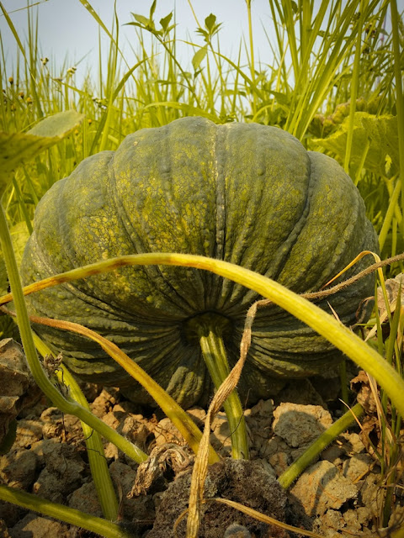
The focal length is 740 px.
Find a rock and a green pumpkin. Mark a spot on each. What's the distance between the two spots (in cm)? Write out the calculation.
Rock: pixel (322, 488), depth ≈ 50.2 cm
Green pumpkin: pixel (204, 218), depth ≈ 53.1 cm
Difference in the image plane ≈ 20.3 cm
Depth difference = 53.1 − 50.2 = 2.9 cm
Total distance = √(difference in the image plane² + depth difference²) = √(20.3² + 2.9²) = 20.5 cm
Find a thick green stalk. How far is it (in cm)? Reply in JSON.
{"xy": [90, 440], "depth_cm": 52.7}
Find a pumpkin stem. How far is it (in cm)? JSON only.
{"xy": [220, 373], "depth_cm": 54.7}
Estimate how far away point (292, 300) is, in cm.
38.8
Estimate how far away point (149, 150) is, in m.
0.548
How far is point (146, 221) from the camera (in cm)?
53.2
